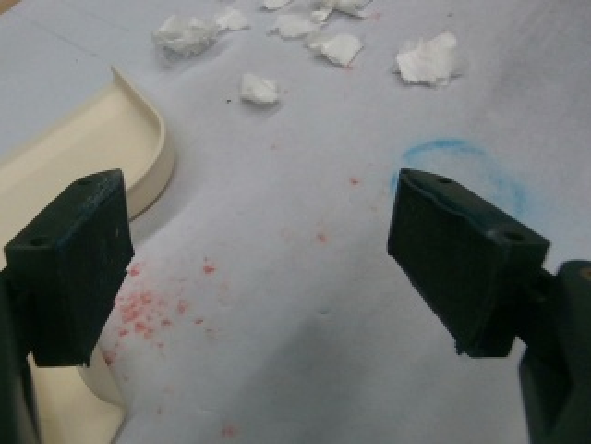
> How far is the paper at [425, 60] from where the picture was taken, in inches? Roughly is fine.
8 inches
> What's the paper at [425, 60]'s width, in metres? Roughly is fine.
0.03 metres
